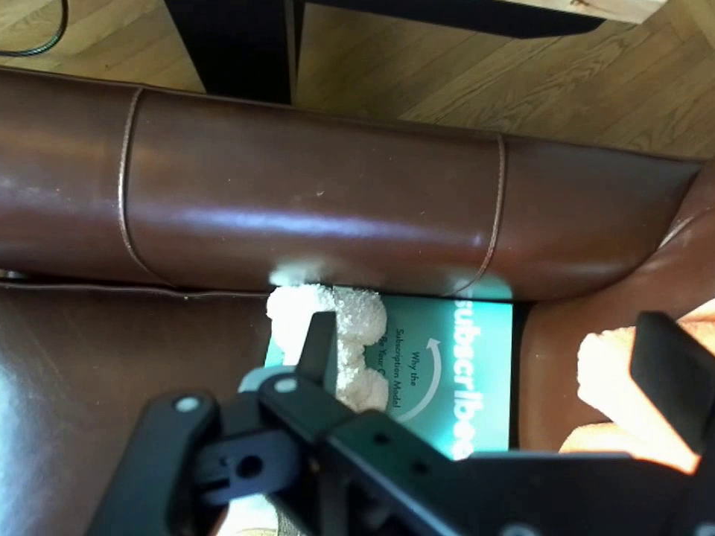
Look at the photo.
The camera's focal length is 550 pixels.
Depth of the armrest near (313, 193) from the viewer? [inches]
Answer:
Roughly 15.8 in from the viewpoint.
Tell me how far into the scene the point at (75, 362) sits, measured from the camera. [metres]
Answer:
Its depth is about 0.544 m.
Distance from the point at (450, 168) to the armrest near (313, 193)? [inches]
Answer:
The distance is about 4.1 in.
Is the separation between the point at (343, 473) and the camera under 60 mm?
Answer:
nope
